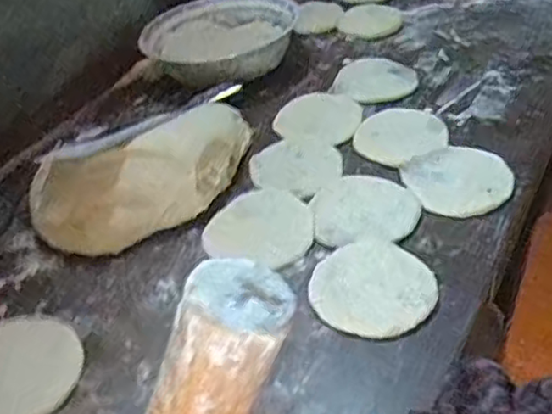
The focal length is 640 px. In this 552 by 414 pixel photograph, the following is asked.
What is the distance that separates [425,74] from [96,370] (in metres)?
0.585

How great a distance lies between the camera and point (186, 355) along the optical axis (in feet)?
0.754

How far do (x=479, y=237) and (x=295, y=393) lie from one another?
248 millimetres

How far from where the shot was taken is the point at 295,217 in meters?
0.667

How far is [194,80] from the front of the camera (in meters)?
0.871

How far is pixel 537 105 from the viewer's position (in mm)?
822

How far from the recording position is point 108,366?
0.555 meters

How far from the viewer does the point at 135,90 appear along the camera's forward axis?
3.167ft

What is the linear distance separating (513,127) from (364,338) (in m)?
0.383

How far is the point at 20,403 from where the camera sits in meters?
0.538

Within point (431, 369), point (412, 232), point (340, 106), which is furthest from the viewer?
point (340, 106)

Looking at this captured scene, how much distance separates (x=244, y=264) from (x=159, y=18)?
0.848 meters

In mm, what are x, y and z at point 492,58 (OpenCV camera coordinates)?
(309, -213, 905)

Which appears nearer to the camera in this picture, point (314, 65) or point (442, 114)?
point (442, 114)

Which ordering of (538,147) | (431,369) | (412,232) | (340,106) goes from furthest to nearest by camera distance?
(340,106)
(538,147)
(412,232)
(431,369)

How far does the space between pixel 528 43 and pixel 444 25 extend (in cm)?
14.2

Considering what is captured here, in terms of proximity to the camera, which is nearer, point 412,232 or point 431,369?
point 431,369

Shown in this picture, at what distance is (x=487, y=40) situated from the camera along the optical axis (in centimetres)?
95.6

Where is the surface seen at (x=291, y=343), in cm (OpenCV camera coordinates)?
(1.3, 11.6, 54.7)

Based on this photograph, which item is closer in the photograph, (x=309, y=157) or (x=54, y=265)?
(x=54, y=265)

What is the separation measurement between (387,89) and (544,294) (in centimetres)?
33.1

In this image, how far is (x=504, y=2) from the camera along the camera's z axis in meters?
1.065

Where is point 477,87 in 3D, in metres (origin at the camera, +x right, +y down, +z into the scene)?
(0.270, -0.159, 0.847)
